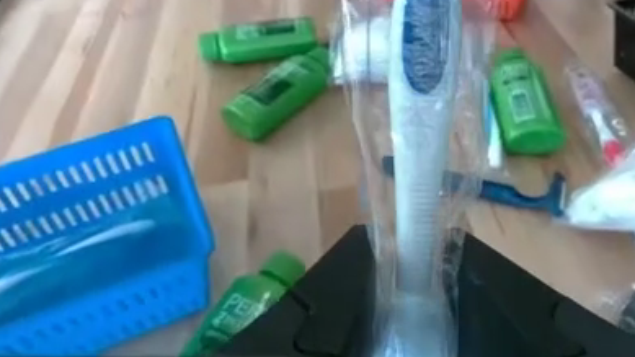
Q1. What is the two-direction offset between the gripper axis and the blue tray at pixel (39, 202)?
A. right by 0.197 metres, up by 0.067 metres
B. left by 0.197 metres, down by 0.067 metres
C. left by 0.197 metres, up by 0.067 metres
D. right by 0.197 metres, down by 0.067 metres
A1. B

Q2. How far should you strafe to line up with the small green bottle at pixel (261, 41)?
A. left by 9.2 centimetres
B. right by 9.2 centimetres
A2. A

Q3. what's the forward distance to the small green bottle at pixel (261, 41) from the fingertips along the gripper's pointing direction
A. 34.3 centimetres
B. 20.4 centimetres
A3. A

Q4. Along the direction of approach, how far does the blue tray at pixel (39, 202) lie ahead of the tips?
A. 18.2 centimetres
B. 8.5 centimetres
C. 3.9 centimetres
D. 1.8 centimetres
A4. A

